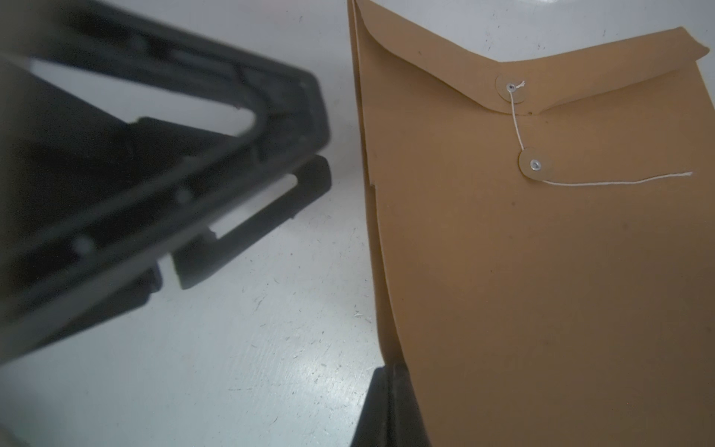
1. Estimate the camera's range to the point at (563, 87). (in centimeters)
18.6
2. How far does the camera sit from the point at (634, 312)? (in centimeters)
16.0
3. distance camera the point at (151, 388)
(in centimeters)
20.4
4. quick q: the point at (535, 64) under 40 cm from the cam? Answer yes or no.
Yes.
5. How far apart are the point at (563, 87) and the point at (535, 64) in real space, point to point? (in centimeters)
2.7
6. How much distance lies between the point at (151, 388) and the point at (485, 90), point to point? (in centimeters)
34.7
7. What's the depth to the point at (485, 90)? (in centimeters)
19.2
